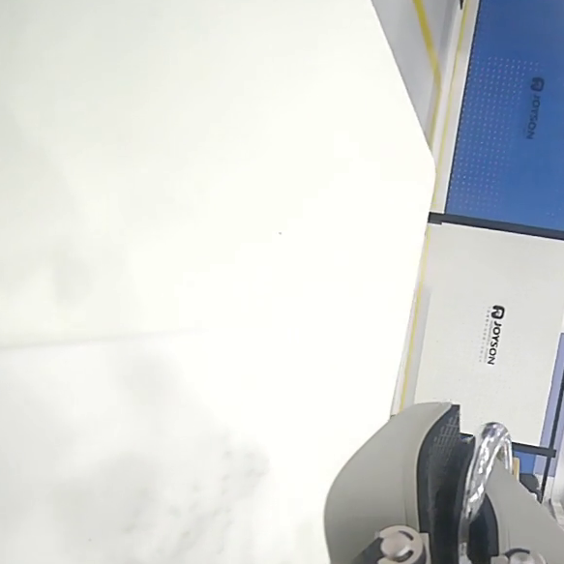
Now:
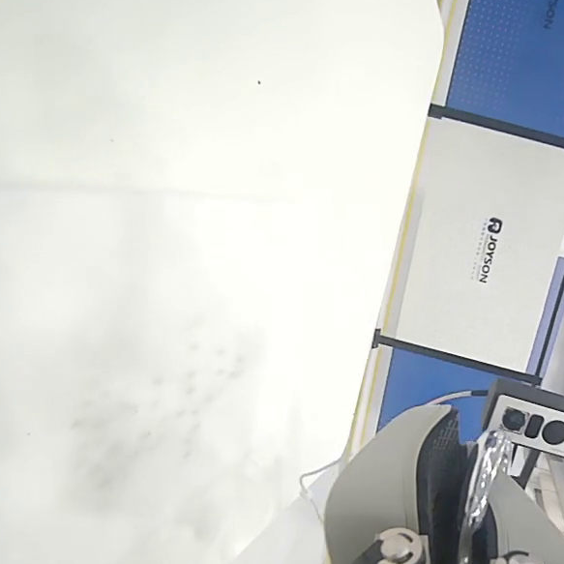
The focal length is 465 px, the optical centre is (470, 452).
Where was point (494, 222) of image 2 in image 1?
[497, 309]
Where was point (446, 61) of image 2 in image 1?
[441, 176]
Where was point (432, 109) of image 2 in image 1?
[432, 217]
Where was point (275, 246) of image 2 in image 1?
[286, 365]
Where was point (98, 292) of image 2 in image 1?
[131, 426]
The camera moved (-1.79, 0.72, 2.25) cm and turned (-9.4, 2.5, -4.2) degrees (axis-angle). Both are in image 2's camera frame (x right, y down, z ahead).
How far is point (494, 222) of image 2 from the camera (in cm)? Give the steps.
Match in image 1: (497, 309)
Lens distortion: small
With the camera's turn undone = (497, 309) rotated by (9.4, -2.5, 4.2) degrees = (492, 223)
Parallax in x = 492 - 494 = -2 px, too small to triangulate
Depth by eye ≈ 282.2 cm
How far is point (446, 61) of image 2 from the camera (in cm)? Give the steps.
Match in image 1: (441, 176)
Lens distortion: too large to triangulate
Depth by eye ≈ 254.1 cm
